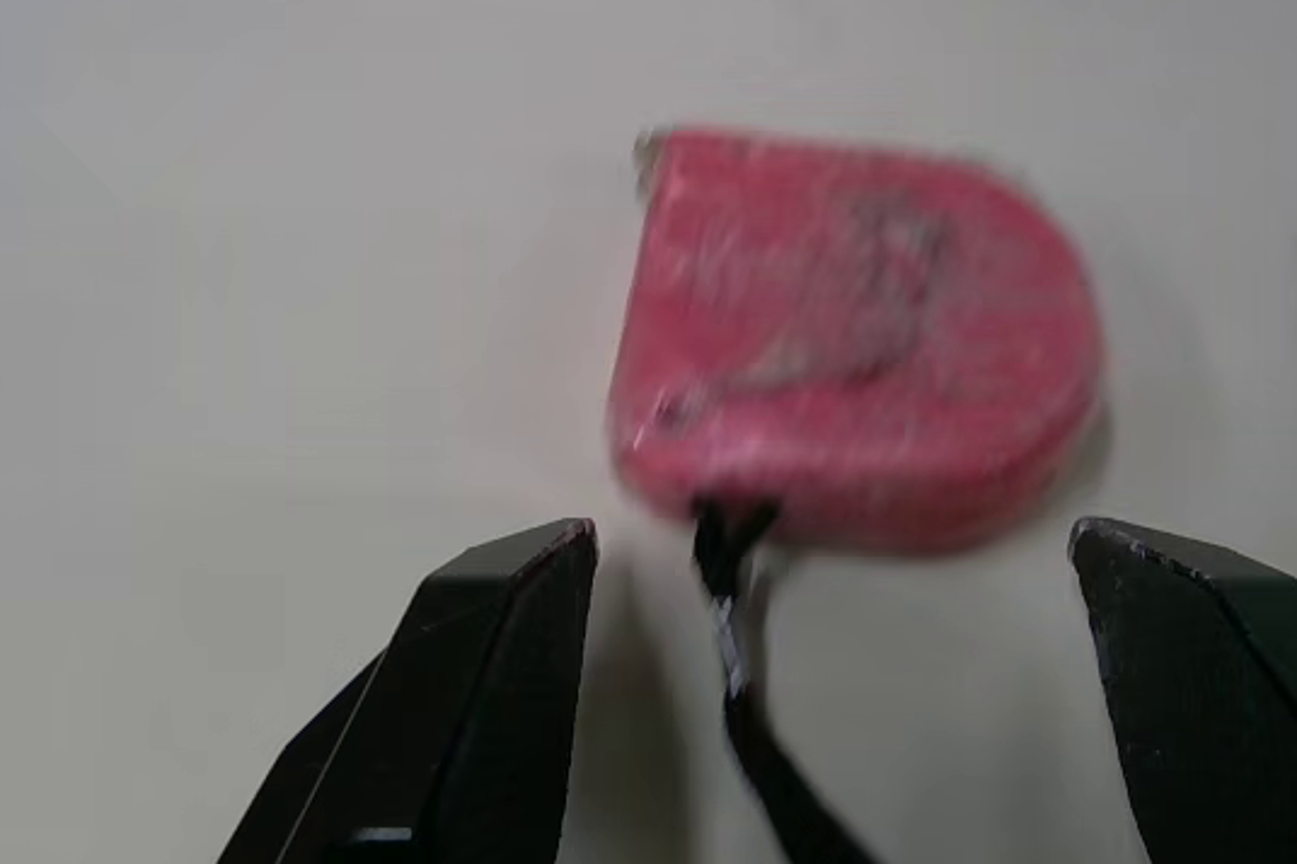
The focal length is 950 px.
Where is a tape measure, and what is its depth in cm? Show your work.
Pixel: (862, 335)
Endpoints: (624, 315), (1099, 381)
Size in pixels = √((1099 − 624)² + (381 − 315)²) = 480 px
Physical size ≈ 5.9 cm
Distance = focal length × physical size / size in pixels = 950 × 5.9 / 480 = 11.7 cm
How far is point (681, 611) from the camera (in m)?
0.108
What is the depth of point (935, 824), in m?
0.092
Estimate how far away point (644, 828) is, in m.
0.094
